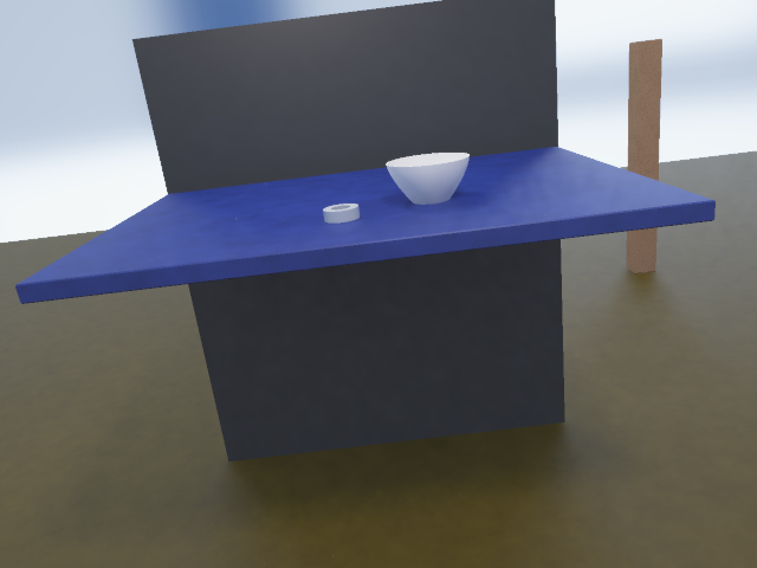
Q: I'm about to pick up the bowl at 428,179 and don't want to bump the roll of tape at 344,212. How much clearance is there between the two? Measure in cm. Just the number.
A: 8.0
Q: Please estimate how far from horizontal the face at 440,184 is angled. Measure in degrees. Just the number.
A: 60
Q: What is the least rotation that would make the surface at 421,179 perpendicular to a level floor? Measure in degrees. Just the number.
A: 25
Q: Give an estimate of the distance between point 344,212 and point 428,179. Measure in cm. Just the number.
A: 14.9
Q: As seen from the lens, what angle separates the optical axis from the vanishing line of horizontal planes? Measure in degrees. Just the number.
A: 19
